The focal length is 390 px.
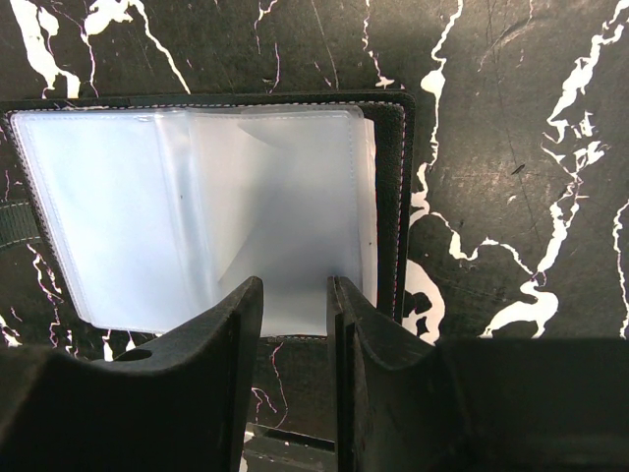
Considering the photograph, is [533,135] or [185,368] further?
[533,135]

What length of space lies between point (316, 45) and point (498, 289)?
0.355 ft

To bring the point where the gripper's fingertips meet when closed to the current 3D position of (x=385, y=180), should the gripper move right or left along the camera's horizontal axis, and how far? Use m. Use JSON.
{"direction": "right", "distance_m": 0.032}

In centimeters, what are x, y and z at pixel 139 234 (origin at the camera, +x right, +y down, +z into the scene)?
(-7.1, -0.2, 15.4)

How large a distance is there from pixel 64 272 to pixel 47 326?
0.201 feet

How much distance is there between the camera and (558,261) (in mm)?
136

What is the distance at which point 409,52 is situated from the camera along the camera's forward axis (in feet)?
0.385

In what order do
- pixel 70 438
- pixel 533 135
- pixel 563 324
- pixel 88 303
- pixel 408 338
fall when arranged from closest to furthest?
pixel 70 438 → pixel 408 338 → pixel 533 135 → pixel 563 324 → pixel 88 303

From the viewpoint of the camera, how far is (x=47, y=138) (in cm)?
14.2

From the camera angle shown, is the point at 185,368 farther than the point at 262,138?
No

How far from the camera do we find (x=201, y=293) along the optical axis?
0.164 metres

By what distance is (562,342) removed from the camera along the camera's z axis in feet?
0.114

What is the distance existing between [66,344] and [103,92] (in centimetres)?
14.4

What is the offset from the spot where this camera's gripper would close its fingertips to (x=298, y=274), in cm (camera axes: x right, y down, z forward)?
(0.1, -0.3, 0.5)

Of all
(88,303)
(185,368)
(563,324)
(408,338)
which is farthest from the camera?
(88,303)

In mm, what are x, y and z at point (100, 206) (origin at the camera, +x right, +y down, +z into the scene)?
(-85, -13, 151)

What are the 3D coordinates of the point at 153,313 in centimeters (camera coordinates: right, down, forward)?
(-7.2, 3.3, 17.1)

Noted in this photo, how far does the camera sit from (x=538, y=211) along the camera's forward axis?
130 mm

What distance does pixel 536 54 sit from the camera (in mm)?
111

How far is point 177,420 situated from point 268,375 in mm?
140

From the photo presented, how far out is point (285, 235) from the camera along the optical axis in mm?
147

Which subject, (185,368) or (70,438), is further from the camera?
(185,368)

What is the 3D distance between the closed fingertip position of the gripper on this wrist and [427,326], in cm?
5.8

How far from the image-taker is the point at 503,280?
0.143 metres

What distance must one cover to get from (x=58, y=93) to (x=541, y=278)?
0.194 metres

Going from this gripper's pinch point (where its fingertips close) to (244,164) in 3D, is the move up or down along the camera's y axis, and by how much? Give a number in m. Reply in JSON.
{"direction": "up", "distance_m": 0.043}

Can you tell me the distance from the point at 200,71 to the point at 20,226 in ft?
0.399
